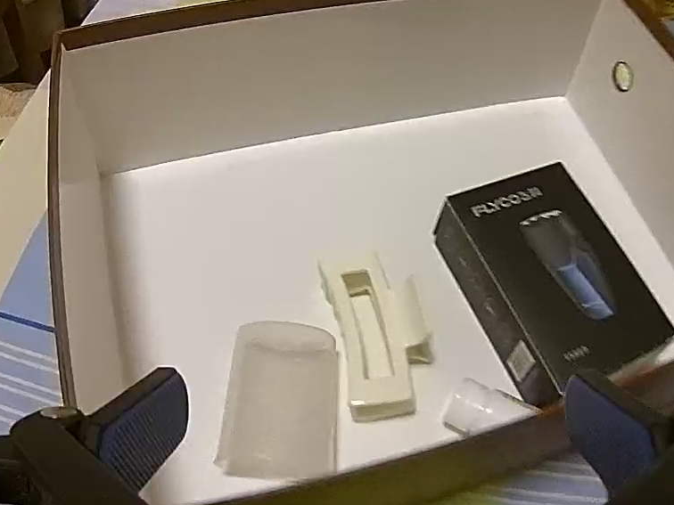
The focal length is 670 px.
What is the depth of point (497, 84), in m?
0.446
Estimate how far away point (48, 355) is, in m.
0.323
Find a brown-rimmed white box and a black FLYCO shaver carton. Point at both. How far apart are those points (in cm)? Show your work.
Brown-rimmed white box: at (63, 222), depth ≈ 25.7 cm
Black FLYCO shaver carton: at (550, 280), depth ≈ 33.2 cm
Gap across the image ≈ 22.2 cm
Depth gap = 33.2 − 25.7 = 7.5 cm
Distance = √(gap across the image² + depth gap²) = √(22.2² + 7.5²) = 23.4 cm
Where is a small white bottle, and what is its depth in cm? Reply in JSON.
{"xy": [479, 406], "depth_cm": 31.4}
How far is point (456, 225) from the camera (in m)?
0.355
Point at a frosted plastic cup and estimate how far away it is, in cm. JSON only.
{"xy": [275, 409], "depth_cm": 31.9}
